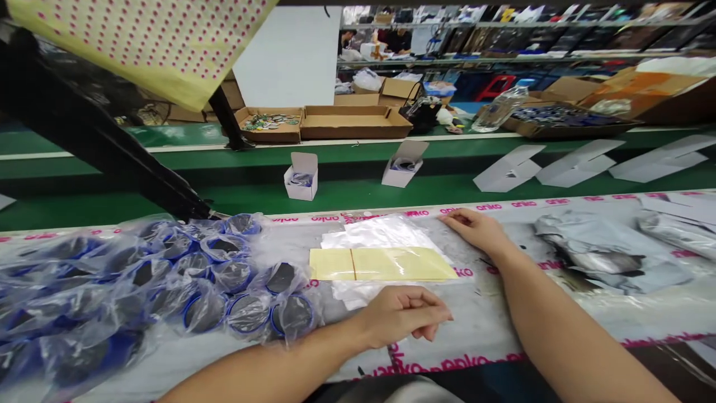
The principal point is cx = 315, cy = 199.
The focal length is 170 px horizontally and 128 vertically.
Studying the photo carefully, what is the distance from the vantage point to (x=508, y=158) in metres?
0.439

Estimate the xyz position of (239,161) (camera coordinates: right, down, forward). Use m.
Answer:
(-0.298, -0.195, 0.683)

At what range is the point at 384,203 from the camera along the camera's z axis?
2.078 feet

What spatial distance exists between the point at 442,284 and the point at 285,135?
707mm

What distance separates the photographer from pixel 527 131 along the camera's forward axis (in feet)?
2.226

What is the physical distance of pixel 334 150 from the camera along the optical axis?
0.651 meters

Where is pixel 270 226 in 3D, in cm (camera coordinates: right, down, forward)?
(-9.9, 7.9, 38.6)

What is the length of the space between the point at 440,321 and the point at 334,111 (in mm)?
995

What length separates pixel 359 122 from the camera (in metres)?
0.680

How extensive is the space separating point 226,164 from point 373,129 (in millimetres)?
589

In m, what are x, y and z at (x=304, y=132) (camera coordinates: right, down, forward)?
(-0.041, -0.342, 0.670)

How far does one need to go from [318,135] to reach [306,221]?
48.1 cm

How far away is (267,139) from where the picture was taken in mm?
656

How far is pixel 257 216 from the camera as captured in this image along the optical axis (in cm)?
35.5

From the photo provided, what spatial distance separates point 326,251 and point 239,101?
6.130 feet

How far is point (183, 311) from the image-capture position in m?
0.245

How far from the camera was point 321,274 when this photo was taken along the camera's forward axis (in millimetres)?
318
